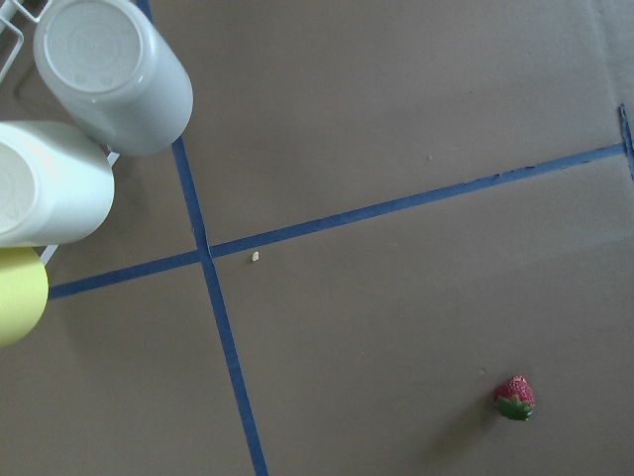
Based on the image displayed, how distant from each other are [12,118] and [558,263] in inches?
18.58

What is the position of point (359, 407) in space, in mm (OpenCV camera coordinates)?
(35, 139, 386)

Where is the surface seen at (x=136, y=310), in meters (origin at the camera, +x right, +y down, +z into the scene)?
(-0.144, 0.056, 0.365)

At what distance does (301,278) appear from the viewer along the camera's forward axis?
383mm

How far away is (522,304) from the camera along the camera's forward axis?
40.9 cm

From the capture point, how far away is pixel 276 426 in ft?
1.236

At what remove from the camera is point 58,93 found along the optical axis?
0.728 feet

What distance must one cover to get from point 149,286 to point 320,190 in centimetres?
15.9

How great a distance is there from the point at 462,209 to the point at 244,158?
19.3 centimetres

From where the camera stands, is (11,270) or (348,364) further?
(348,364)

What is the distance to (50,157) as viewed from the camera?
22.3cm

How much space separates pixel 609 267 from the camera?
42.2 centimetres

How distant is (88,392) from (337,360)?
0.647 ft

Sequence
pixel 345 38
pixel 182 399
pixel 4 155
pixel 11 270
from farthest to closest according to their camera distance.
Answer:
pixel 345 38, pixel 182 399, pixel 11 270, pixel 4 155

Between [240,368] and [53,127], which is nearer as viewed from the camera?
[53,127]

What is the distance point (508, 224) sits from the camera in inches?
16.14

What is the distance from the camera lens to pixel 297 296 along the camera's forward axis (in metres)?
0.382

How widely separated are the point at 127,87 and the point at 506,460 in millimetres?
412

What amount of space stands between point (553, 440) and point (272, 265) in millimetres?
294

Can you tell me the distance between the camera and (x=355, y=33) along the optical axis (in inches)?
15.59

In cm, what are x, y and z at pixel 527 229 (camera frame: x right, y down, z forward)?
(18.8, -1.0, 41.2)

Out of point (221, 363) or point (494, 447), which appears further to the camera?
point (494, 447)

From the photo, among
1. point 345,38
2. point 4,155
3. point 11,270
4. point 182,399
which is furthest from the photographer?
point 345,38
